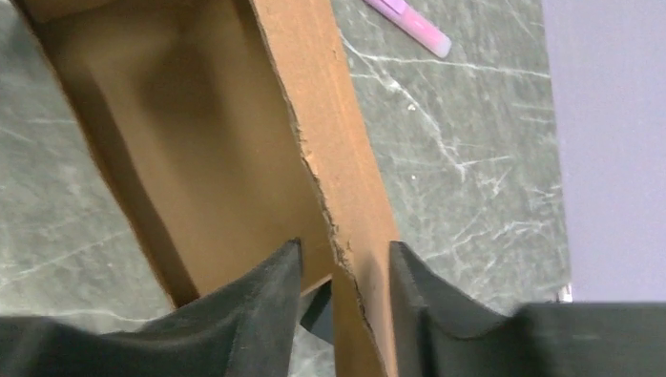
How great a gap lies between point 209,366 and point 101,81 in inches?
12.30

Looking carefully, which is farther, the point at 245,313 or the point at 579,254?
the point at 579,254

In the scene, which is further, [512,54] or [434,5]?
[512,54]

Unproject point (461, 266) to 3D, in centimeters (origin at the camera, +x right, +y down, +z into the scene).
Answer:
(16.3, 9.9, 51.2)

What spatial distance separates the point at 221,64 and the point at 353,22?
0.459 ft

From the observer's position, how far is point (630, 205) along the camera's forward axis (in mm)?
528

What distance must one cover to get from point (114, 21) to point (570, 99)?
545 millimetres

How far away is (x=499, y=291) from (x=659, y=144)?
0.270 metres

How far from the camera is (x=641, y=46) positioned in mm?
462

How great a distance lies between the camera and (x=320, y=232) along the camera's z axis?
0.411 m

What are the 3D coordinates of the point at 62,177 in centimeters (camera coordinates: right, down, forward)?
(-19.4, -0.8, 31.0)

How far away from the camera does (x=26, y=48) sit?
0.295 meters

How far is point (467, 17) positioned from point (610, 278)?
0.433 meters

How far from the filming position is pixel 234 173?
0.365 metres

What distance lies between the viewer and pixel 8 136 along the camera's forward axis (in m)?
0.294

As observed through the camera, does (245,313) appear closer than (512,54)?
Yes

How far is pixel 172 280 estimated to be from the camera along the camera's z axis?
0.349 meters

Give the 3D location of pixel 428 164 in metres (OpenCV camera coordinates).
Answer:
(0.111, -0.027, 0.472)

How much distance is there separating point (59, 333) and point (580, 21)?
628 millimetres

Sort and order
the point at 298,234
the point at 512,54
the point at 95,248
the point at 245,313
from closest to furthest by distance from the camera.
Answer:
the point at 245,313
the point at 95,248
the point at 298,234
the point at 512,54

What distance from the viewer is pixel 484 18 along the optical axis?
0.494 m

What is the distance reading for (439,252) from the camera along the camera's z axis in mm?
492

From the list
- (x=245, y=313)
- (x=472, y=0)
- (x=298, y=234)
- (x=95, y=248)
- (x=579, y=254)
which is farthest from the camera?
(x=579, y=254)
